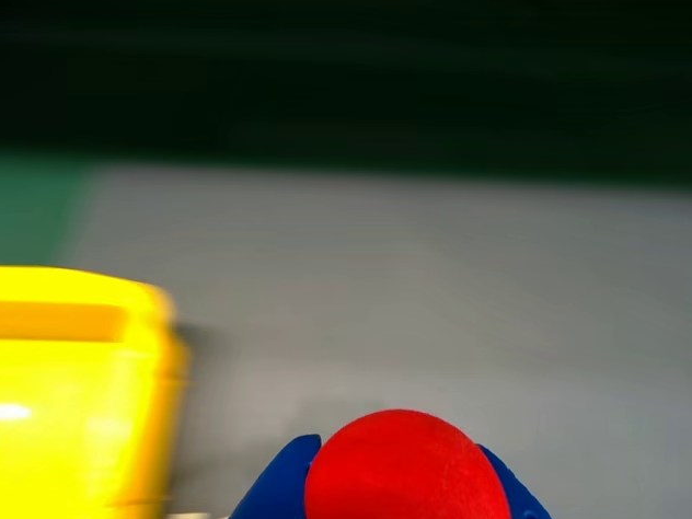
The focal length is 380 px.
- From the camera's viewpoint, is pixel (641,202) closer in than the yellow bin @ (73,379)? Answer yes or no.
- no
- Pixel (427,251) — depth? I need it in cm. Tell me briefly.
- Its depth is about 21.1 centimetres.
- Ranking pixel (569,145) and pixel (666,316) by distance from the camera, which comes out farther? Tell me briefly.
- Pixel (569,145) lies farther out.
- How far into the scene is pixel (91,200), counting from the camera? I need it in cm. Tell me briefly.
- Somewhere near 21.3 centimetres.
